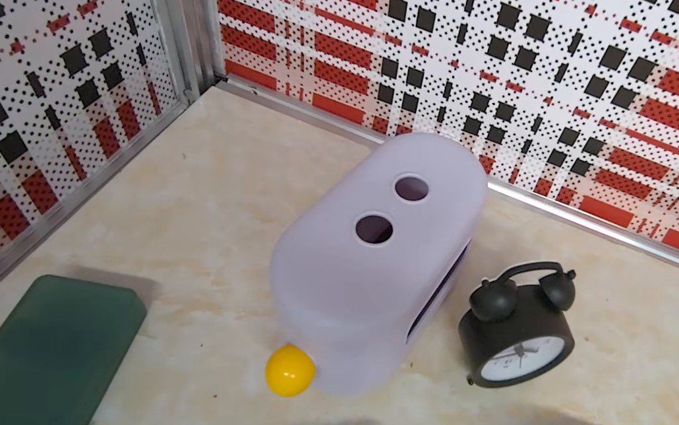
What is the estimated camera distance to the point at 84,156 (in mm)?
520

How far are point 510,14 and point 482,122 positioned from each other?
12.8cm

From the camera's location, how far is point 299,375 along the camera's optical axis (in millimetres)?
302

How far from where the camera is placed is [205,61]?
1.892 feet

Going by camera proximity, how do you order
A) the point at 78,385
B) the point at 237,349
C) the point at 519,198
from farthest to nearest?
the point at 519,198
the point at 237,349
the point at 78,385

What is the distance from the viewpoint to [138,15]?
1.690 ft

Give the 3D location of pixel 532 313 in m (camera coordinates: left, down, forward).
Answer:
(-0.143, 0.071, 0.306)

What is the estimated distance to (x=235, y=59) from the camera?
0.596m

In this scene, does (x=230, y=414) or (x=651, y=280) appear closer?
(x=230, y=414)

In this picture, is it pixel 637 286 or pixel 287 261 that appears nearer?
pixel 287 261

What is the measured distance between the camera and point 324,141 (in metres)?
0.523

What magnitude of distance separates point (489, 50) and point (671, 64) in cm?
17.7

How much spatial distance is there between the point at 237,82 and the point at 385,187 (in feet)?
1.099

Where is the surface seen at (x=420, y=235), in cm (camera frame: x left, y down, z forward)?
(-5.9, 1.5, 31.1)

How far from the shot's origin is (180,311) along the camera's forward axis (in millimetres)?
397

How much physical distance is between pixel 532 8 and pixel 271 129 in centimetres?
30.0

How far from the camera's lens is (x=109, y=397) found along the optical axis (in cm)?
35.8

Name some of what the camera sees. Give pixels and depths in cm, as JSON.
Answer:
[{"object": "table", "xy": [673, 371], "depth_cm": 36.4}]
